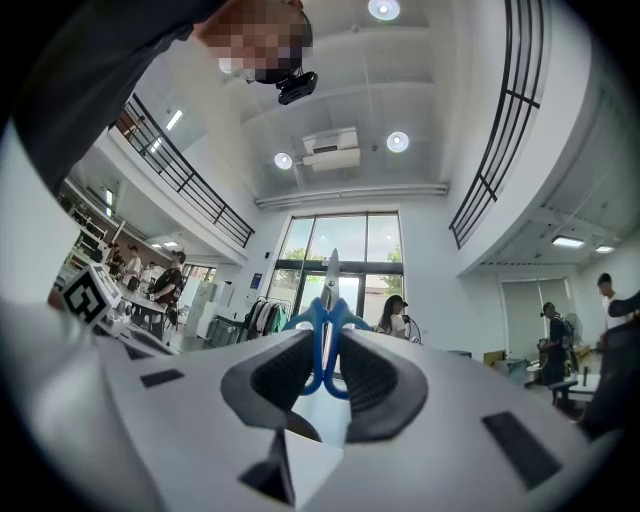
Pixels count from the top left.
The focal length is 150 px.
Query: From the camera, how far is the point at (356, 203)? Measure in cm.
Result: 445
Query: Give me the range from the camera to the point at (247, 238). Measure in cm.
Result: 486
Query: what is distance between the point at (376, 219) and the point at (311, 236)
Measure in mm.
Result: 2048
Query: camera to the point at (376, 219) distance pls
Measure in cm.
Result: 436
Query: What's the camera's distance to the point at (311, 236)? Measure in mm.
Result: 4638
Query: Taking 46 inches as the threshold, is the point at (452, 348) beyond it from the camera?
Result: yes
